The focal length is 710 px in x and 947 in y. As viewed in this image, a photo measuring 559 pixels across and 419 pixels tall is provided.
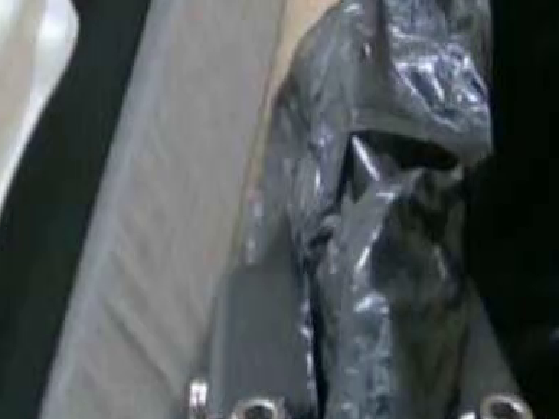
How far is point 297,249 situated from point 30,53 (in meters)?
0.33

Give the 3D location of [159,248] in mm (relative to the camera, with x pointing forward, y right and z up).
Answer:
(591, -102, -24)

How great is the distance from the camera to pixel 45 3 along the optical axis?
16.72 inches

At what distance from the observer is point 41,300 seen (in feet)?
1.47

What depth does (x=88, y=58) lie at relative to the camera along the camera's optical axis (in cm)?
56.5

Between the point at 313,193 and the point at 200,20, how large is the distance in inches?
25.43

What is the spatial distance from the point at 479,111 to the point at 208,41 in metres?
0.65

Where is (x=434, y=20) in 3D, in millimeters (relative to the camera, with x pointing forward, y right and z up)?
(120, 26, 24)

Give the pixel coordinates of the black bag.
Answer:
[389, 321]

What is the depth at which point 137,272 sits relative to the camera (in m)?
0.55

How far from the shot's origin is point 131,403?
0.52 metres

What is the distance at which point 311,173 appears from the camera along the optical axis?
11.9 centimetres

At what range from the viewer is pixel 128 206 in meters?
0.56

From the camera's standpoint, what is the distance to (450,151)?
11.1 centimetres

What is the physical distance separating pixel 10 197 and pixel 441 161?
1.257ft
